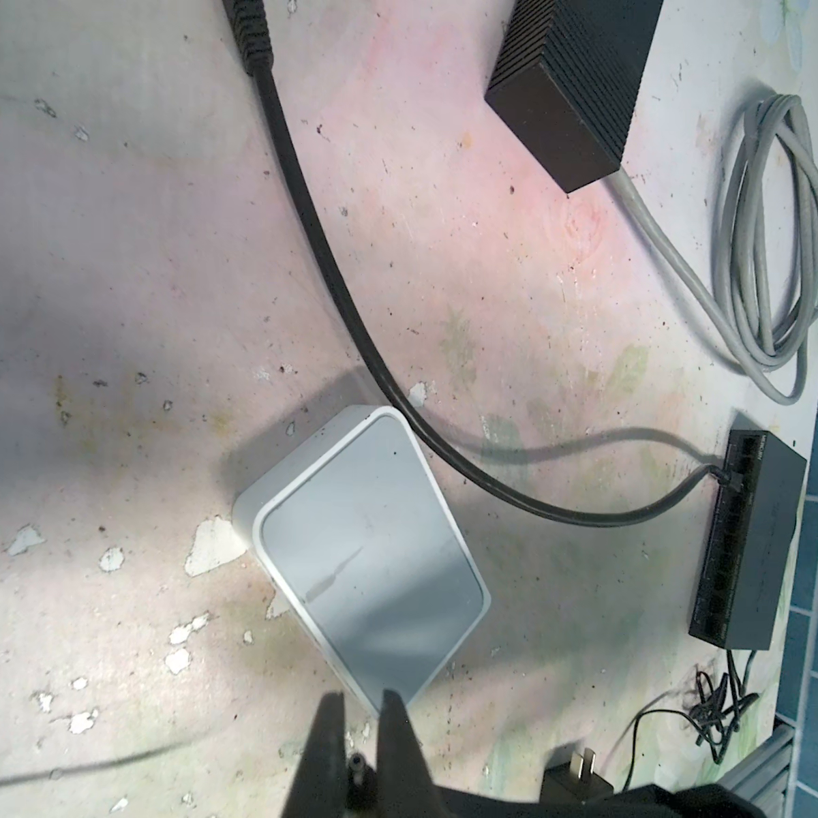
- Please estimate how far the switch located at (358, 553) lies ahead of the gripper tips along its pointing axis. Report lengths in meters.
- ~0.069 meters
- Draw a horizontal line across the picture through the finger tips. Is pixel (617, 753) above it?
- no
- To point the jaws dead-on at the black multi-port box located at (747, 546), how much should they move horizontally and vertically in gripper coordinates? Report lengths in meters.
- right: 0.305 meters, down: 0.136 meters
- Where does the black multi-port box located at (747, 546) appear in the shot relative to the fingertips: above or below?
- above
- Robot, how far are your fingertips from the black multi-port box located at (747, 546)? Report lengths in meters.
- ~0.399 meters
